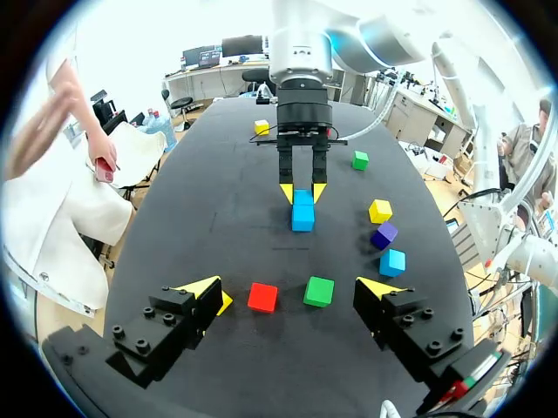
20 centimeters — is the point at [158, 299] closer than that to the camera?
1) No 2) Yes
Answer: 2) Yes
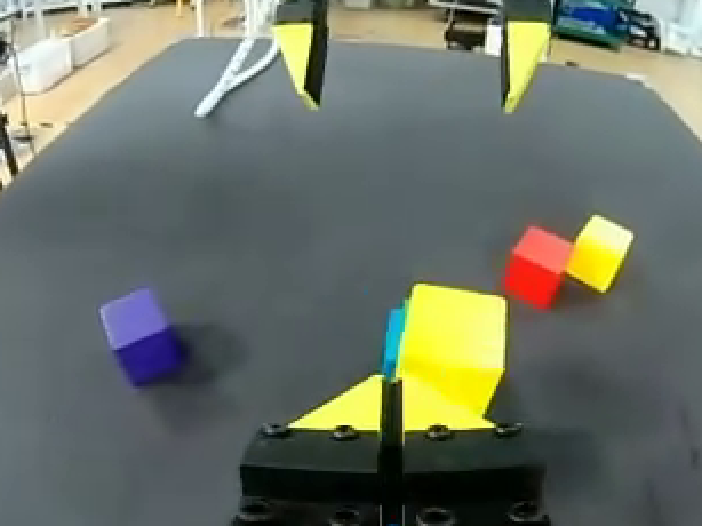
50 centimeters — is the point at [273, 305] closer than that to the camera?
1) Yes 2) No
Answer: 1) Yes
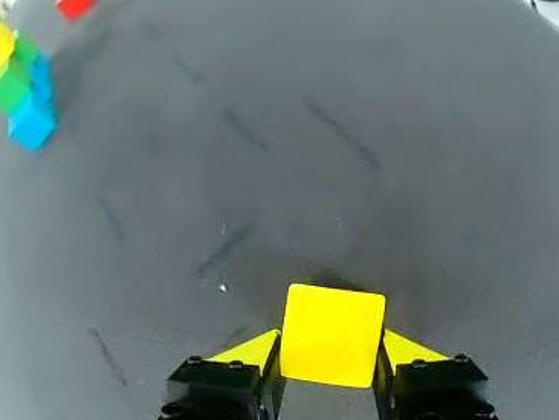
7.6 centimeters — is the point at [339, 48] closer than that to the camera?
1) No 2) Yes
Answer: 1) No
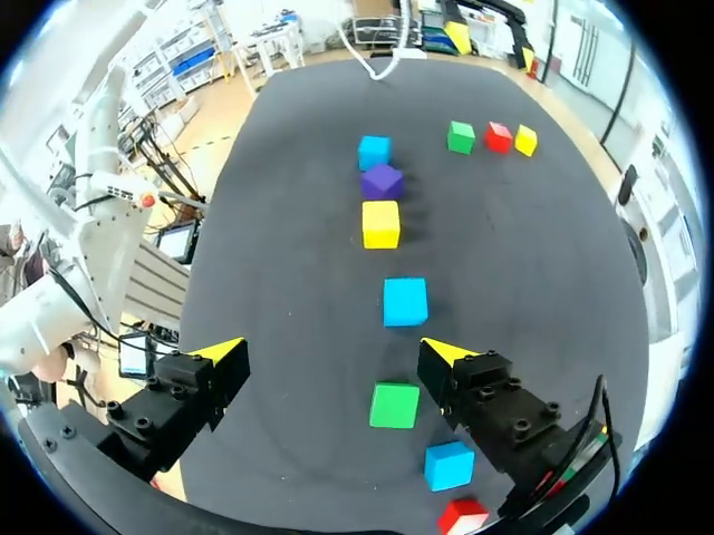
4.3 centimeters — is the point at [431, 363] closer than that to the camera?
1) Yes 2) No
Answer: 2) No
